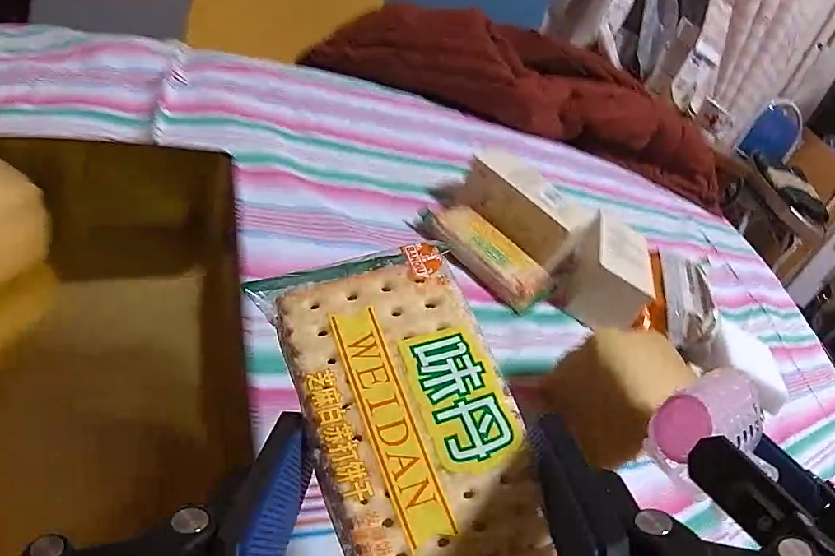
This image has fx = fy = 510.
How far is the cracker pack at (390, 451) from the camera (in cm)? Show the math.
Actual size ~ 4.8 cm
Endpoints: (317, 474), (519, 412)
Size in pixels = sqrt((519 - 317)**2 + (474 - 412)**2) = 211 px
Distance from the camera = focal length * actual size / size in pixels = 510 * 4.8 / 211 = 11.6 cm
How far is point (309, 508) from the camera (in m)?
0.188
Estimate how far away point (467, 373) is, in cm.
11.7
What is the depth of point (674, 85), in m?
1.085
